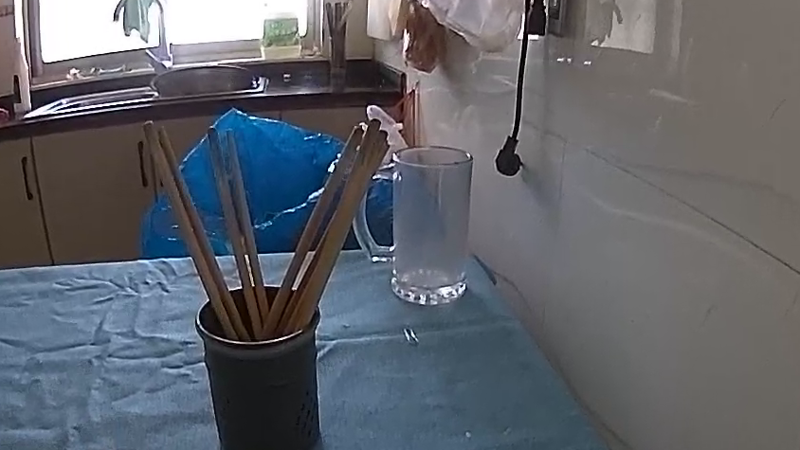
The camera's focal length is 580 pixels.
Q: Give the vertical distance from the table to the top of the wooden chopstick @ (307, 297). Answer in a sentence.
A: The top of the wooden chopstick @ (307, 297) is 20.7 centimeters above the table.
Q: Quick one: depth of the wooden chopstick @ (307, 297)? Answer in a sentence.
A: The distance between the lens and the wooden chopstick @ (307, 297) is 38.1 centimeters.
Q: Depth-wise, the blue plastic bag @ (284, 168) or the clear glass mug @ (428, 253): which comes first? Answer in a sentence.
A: The nearer to the camera, of the blue plastic bag @ (284, 168) and the clear glass mug @ (428, 253), is the clear glass mug.
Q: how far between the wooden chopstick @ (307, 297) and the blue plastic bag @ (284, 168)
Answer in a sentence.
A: Taking depth into account, the wooden chopstick @ (307, 297) and the blue plastic bag @ (284, 168) are 62.0 centimeters apart.
